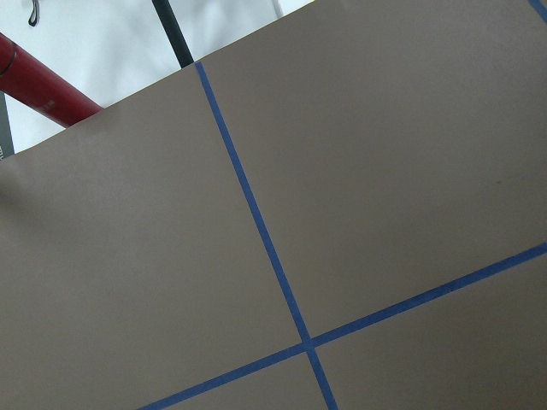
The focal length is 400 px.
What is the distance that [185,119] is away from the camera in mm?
533

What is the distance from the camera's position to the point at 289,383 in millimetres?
429

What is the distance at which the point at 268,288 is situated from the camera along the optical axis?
0.46 meters

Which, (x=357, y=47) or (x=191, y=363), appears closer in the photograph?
(x=191, y=363)

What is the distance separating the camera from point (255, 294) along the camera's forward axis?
0.46 m

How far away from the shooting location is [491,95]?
1.476ft

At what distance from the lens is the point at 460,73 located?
463mm

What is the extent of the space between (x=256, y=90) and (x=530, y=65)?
321 mm

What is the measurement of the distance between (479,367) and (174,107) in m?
0.47

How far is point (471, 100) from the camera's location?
1.489 feet

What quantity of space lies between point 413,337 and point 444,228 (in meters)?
0.12

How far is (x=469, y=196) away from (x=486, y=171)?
0.110ft

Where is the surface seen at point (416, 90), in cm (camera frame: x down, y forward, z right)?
(-13.8, 47.1, 16.9)

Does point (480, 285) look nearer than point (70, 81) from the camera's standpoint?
Yes

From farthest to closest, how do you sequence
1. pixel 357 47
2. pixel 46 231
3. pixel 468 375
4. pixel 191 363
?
pixel 46 231 > pixel 357 47 > pixel 191 363 > pixel 468 375

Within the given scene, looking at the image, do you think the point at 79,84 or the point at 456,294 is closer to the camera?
the point at 456,294

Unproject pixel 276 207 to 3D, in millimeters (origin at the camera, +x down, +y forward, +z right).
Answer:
(1, 477, 3)

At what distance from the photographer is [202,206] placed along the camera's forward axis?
0.50 m

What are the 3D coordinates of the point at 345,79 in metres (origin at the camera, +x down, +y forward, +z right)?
(-0.160, 0.494, 0.089)

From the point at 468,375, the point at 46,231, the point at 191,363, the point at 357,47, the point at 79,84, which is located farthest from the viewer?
the point at 79,84

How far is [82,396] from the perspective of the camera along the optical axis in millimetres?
477

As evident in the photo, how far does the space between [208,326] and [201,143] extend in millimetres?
231

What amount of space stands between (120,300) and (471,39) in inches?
20.85
